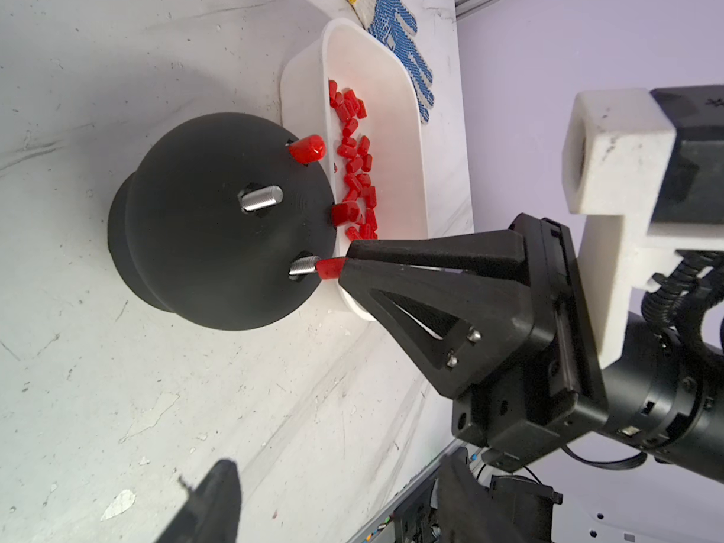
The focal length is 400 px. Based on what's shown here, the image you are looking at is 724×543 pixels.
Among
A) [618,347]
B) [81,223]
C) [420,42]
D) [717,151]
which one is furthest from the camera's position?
[420,42]

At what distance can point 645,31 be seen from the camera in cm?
63.6

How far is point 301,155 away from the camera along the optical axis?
0.661 feet

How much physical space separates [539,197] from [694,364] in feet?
1.992

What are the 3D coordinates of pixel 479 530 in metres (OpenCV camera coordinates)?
(0.022, 0.046, 0.078)

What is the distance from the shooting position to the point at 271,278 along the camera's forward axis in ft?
0.651

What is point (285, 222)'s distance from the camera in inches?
7.66

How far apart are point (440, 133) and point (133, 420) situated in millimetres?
571

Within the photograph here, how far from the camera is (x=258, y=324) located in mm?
218

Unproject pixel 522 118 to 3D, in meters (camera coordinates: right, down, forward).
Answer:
(0.296, -0.269, 0.748)

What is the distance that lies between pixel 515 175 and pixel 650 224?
681 mm

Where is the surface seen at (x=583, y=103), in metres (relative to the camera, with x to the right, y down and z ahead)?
(0.069, -0.050, 0.127)

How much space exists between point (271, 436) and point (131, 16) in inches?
11.89

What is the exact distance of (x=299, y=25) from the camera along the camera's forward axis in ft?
1.262

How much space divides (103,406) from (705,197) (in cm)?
28.6

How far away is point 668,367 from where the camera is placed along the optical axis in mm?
180

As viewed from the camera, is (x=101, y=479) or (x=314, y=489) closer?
(x=101, y=479)

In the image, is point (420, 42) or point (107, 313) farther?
point (420, 42)

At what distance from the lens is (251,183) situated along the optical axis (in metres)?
0.185

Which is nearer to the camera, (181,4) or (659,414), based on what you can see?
(659,414)

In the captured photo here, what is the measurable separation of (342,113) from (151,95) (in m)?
0.208

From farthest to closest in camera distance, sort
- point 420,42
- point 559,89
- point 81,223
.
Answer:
point 559,89 → point 420,42 → point 81,223

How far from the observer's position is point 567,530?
0.438m
